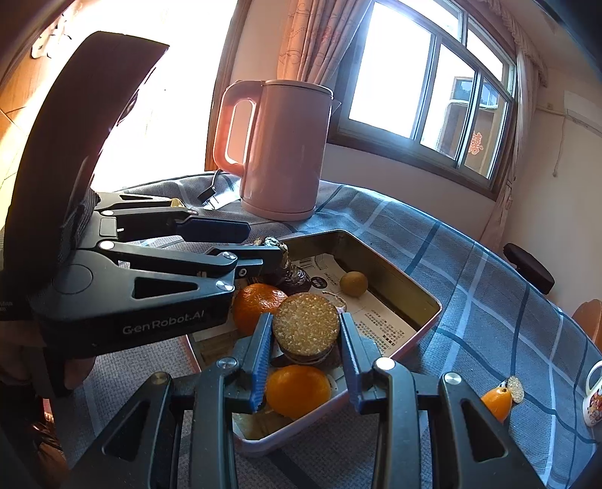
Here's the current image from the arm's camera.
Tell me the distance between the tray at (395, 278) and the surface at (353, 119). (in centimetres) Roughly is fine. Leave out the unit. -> 110
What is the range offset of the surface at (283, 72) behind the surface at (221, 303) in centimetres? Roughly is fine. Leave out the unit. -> 65
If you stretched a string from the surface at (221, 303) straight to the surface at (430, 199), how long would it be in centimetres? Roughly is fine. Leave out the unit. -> 165
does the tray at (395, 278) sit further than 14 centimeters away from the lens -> yes
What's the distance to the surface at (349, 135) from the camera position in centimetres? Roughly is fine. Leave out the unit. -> 103
